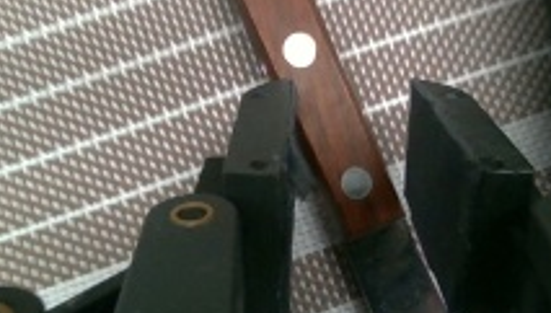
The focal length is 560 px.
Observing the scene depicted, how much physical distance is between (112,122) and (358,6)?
0.185ft

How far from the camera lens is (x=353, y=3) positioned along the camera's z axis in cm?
11.7

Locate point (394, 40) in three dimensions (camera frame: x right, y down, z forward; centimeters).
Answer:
(2.5, -2.5, 11.6)

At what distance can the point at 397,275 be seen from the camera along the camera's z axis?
0.109 metres

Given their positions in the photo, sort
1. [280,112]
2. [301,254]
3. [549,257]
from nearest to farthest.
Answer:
[549,257] → [280,112] → [301,254]

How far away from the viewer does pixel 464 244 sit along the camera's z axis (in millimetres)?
76

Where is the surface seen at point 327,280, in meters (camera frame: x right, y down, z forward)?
(0.010, 0.024, 0.113)

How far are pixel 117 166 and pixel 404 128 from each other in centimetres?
5.9

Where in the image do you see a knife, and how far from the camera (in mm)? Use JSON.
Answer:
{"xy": [303, 81], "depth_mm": 106}

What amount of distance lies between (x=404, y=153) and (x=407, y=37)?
25 mm

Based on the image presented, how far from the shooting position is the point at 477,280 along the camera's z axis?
0.078 meters

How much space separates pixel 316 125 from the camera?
106 millimetres

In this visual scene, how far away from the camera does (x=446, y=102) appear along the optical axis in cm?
8.7

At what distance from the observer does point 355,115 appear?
0.106 meters

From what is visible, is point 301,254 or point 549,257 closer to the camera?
point 549,257

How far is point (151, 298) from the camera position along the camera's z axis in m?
0.058

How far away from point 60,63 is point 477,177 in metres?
0.086

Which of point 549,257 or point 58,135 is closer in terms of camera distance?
point 549,257
